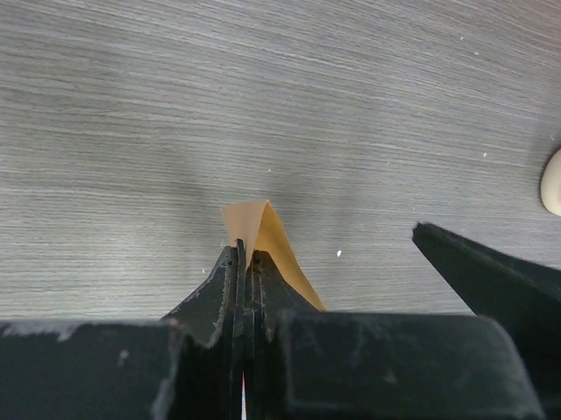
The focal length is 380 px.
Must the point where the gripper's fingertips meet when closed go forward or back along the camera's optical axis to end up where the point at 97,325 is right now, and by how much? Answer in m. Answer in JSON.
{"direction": "back", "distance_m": 0.116}

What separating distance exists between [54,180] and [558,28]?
0.448 metres

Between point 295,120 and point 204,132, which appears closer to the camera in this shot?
point 204,132

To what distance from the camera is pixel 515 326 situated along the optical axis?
181 millimetres

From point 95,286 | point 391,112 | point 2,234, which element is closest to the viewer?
point 2,234

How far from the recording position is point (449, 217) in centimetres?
36.4

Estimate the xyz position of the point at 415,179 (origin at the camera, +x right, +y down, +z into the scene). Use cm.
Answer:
(11.6, -2.6, 33.5)

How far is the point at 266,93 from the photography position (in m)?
0.258

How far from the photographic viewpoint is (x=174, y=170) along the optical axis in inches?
9.55

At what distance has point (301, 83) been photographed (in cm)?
26.8

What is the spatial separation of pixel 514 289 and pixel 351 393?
6.67 inches

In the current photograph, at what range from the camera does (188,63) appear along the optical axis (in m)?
0.232

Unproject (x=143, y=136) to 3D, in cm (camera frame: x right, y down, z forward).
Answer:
(-8.5, -4.6, 22.9)

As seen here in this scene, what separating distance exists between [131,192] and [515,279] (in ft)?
0.686

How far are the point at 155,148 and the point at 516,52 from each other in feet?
1.082

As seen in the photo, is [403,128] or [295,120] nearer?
[295,120]

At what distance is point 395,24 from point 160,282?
257 mm

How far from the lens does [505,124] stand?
1.209 ft

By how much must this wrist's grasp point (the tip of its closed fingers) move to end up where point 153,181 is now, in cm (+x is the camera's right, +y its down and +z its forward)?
(-6.8, -3.7, 9.0)

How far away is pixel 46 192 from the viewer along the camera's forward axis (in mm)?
212

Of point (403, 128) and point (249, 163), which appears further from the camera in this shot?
point (403, 128)

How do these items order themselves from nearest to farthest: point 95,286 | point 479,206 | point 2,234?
point 2,234 → point 95,286 → point 479,206

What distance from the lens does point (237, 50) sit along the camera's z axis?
0.243 metres

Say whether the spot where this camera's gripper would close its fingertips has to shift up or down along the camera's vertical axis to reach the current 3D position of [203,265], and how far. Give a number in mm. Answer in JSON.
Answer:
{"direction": "down", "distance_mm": 21}

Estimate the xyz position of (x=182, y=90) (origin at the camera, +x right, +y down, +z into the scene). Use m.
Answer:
(-0.062, -0.075, 0.234)

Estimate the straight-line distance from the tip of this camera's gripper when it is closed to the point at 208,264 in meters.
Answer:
0.127
